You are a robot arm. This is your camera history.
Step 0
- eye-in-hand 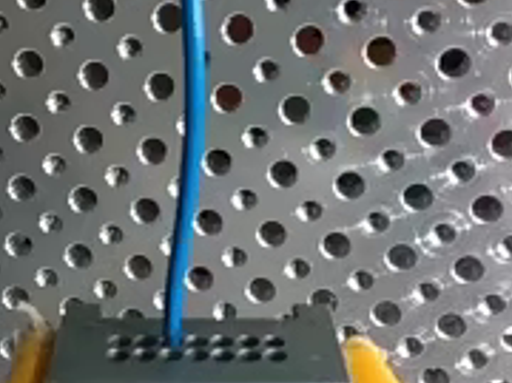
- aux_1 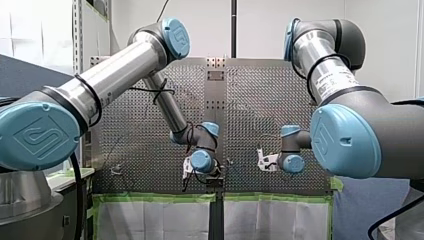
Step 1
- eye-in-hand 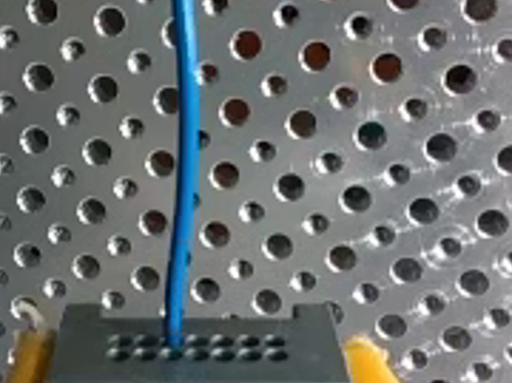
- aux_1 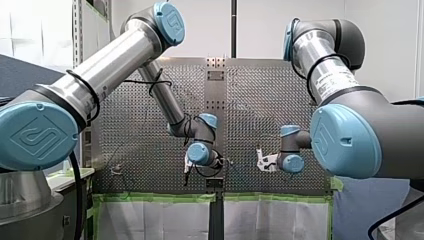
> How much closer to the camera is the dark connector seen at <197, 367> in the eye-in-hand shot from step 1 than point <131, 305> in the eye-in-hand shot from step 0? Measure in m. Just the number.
0.161
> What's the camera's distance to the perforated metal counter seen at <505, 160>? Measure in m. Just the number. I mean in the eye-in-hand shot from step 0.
0.254
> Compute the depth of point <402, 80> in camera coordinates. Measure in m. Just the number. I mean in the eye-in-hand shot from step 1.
0.249
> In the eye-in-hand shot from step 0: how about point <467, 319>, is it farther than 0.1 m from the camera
yes
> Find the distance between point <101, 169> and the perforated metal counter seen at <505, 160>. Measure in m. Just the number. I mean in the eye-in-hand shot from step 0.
0.119
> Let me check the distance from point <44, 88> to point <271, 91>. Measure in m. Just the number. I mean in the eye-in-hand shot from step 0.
0.068
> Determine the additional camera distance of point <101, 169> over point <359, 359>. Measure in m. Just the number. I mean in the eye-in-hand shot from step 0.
0.133
